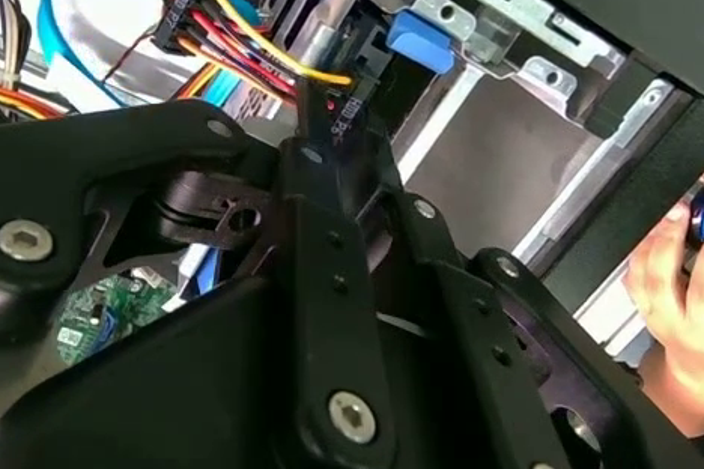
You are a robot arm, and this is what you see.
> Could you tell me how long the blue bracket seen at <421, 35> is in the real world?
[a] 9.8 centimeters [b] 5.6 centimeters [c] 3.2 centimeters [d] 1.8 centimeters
[d]
